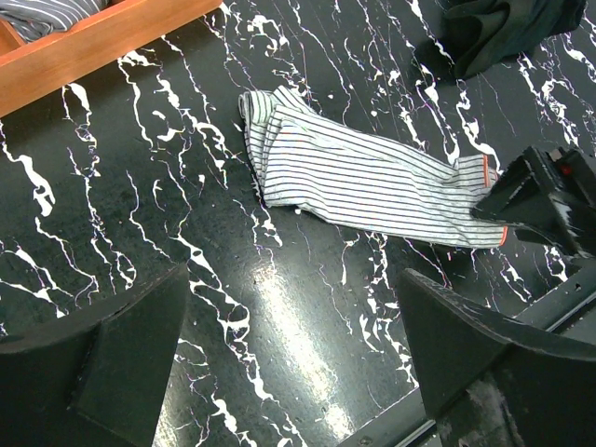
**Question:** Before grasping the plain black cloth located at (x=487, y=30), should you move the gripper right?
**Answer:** Yes.

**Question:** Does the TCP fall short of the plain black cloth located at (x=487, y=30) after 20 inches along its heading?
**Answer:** No.

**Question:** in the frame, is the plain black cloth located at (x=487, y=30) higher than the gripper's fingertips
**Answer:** Yes.

